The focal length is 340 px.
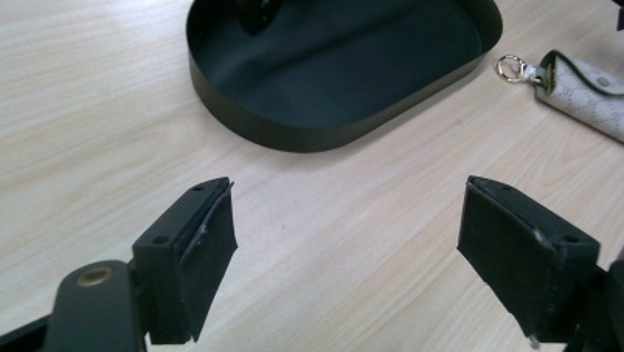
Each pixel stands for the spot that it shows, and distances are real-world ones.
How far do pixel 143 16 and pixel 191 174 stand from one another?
5.50 inches

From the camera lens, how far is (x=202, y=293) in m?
0.079

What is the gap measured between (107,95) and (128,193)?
0.071 metres

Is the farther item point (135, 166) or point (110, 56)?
point (110, 56)

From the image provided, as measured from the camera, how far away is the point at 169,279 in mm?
67

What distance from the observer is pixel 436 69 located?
297mm

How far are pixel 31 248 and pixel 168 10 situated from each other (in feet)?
0.629

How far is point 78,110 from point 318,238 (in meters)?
0.165

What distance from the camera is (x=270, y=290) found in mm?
182

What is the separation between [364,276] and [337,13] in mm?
230

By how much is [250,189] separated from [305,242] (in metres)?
0.046

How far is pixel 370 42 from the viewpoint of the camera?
0.961ft

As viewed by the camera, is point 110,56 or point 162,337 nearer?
point 162,337

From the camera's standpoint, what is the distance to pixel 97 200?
18.3 centimetres

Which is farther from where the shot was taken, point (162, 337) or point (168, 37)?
point (168, 37)

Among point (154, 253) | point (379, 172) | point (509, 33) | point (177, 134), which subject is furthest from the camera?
point (509, 33)

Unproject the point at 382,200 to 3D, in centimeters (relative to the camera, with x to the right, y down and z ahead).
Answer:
(4.7, 1.6, 22.3)

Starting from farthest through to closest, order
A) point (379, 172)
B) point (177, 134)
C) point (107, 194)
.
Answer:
1. point (379, 172)
2. point (177, 134)
3. point (107, 194)

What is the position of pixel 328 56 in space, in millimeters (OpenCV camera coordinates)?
(13, -97, 273)

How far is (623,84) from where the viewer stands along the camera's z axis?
305 millimetres

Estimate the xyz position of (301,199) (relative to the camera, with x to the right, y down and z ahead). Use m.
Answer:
(-0.006, 0.015, 0.211)

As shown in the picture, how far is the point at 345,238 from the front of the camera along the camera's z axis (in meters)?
0.205

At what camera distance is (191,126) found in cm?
21.8
